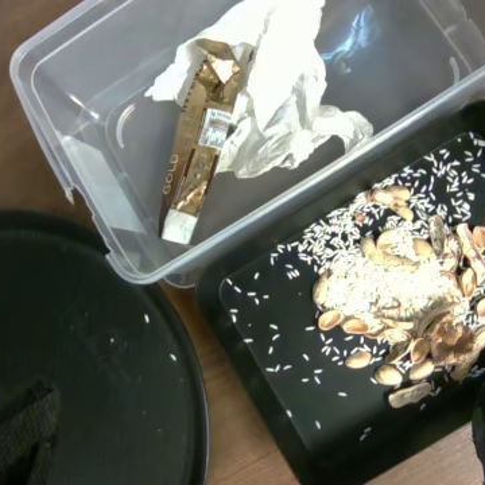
- relative position of the shallow black rectangular tray near <344, 437> wrt fingertips in gripper coords
A) 6.1 cm right, then 20.7 cm up, then 17.3 cm forward
B) 6.1 cm left, then 20.7 cm down, then 17.3 cm forward
C) 6.1 cm left, then 20.7 cm up, then 17.3 cm forward
D) 6.1 cm right, then 20.7 cm down, then 17.3 cm forward
- D)
